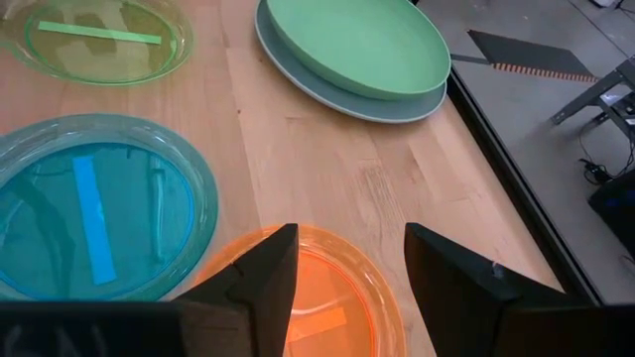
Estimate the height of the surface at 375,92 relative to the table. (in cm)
Roughly 3.5 centimetres
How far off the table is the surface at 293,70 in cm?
Roughly 2.0 centimetres
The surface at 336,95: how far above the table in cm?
Roughly 1.9 centimetres
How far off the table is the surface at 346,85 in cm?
Roughly 3.0 centimetres
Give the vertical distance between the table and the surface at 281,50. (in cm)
Roughly 2.3 centimetres
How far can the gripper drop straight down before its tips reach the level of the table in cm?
Roughly 14.6 centimetres
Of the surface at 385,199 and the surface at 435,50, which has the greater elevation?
The surface at 435,50
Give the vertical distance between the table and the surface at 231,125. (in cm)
Roughly 0.0 centimetres
